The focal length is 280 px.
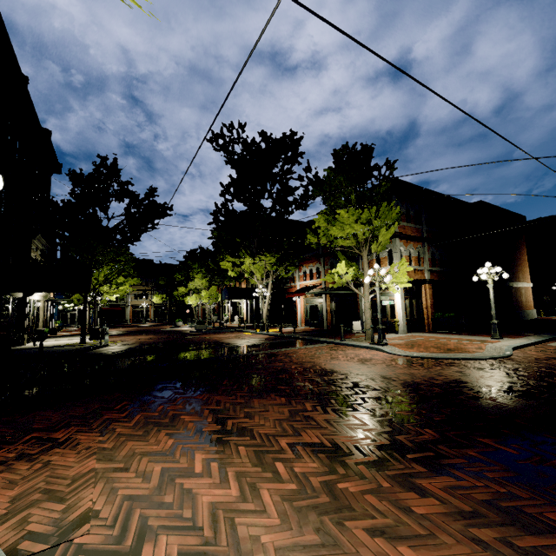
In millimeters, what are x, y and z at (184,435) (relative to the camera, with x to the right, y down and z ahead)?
(-1474, 2488, 4387)

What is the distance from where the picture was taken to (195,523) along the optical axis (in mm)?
2582

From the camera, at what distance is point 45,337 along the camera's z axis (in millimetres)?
20797

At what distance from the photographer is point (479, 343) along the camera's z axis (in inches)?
481

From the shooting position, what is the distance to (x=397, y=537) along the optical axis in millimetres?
2365

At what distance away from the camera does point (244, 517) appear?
8.66ft

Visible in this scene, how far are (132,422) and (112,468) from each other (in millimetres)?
1524

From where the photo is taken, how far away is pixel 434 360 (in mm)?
9516

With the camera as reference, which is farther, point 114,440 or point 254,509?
point 114,440

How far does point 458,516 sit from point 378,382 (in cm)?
459

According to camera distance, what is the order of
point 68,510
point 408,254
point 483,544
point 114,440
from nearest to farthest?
point 483,544 → point 68,510 → point 114,440 → point 408,254

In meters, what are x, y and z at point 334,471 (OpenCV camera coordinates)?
(0.67, 2.32, 3.33)

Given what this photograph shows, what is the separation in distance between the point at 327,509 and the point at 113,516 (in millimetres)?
2086

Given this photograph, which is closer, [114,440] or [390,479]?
[390,479]

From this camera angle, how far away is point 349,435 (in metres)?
4.23

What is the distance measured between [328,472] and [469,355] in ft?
29.8

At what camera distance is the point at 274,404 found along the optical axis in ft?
18.7

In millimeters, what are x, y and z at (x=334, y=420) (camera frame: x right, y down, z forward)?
(987, 2465, 4824)

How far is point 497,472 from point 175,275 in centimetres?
4103

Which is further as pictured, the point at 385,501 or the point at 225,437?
the point at 225,437

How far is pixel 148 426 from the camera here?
479 centimetres

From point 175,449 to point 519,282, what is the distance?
33146 mm

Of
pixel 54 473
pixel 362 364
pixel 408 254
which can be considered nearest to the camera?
pixel 54 473
